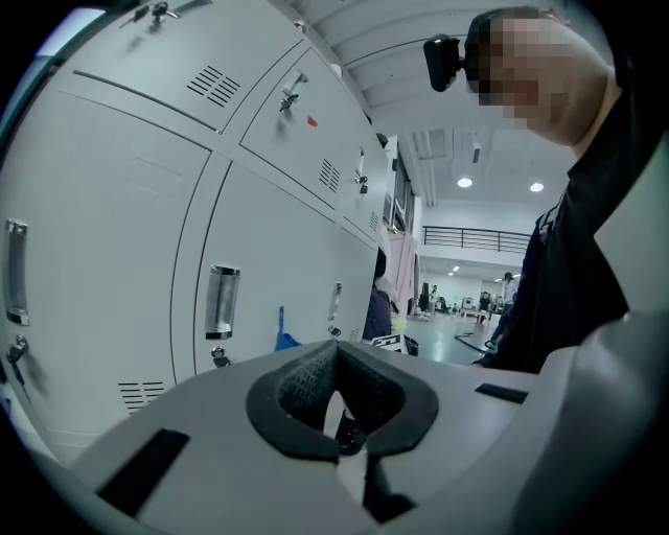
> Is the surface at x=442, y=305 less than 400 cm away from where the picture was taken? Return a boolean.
False
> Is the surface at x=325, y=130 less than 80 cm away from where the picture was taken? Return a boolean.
True
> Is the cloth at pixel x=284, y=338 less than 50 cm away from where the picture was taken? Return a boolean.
True
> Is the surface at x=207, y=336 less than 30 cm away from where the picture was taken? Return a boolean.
True
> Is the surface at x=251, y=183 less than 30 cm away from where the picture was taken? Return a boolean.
True
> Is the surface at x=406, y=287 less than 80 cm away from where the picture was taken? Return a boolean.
False
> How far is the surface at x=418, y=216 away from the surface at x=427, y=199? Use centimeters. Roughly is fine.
Approx. 90 cm.
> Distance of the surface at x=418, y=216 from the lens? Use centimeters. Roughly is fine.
Approx. 457 cm.
